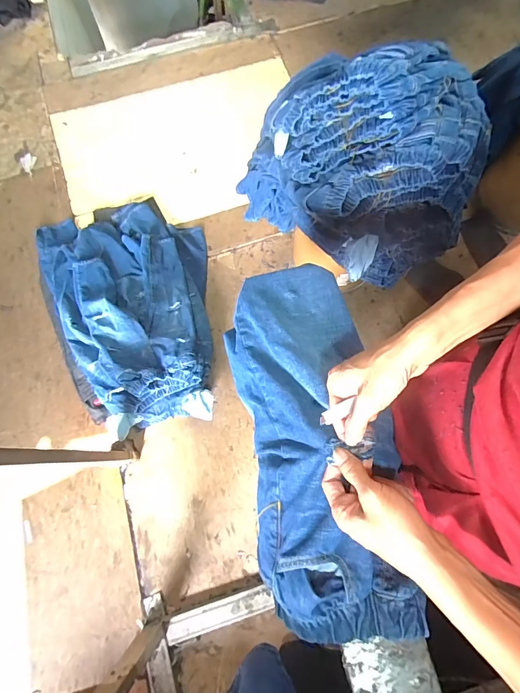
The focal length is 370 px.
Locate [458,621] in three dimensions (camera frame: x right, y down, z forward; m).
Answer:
(0.161, 0.222, 0.299)

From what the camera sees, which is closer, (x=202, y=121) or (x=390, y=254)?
(x=390, y=254)

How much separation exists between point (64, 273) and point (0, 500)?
90.6 cm

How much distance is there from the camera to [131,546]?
1278 millimetres

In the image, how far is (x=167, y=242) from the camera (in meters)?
1.557

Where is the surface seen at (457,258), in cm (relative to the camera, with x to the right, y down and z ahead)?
(87.5, -39.0, 164.0)

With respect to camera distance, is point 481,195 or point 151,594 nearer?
point 151,594

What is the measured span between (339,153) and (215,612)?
1350 millimetres

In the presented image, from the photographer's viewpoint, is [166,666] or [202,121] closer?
[166,666]

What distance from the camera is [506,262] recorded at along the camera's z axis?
342mm

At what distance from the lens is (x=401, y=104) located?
0.696 meters

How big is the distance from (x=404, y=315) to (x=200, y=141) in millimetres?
1302

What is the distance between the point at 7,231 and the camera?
167.9cm

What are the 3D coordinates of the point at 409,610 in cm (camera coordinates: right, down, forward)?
(17.2, 30.3, 42.3)

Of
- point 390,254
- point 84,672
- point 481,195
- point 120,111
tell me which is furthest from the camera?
point 120,111

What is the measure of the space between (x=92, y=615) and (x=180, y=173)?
1.880 meters

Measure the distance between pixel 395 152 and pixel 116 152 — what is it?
5.470ft

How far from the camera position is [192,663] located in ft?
3.693

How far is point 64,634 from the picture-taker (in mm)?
1179

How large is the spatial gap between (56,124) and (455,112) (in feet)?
6.194

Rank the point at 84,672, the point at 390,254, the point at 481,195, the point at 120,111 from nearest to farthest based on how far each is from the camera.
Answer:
the point at 390,254
the point at 84,672
the point at 481,195
the point at 120,111

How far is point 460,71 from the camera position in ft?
2.604

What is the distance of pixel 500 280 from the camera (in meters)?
0.344
